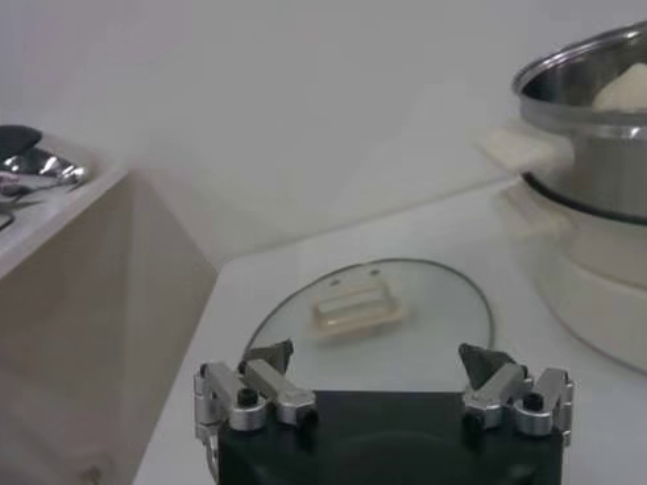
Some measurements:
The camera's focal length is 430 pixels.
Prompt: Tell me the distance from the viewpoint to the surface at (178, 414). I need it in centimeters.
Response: 47.5 centimetres

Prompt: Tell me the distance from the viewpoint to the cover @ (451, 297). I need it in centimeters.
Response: 48.5 centimetres

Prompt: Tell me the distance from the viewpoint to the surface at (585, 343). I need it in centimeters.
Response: 37.1 centimetres

